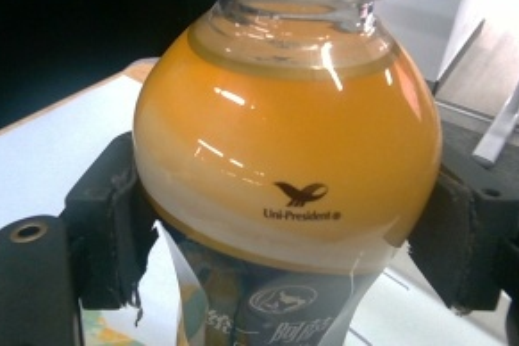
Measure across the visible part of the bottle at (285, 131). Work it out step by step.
Physical size ≈ 5.7 cm
Endpoints: (132, 131), (439, 131)
Size in pixels = 439 − 132 = 307 px
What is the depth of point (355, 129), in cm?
6.1
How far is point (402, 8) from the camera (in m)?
1.485
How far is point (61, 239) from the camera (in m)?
0.063
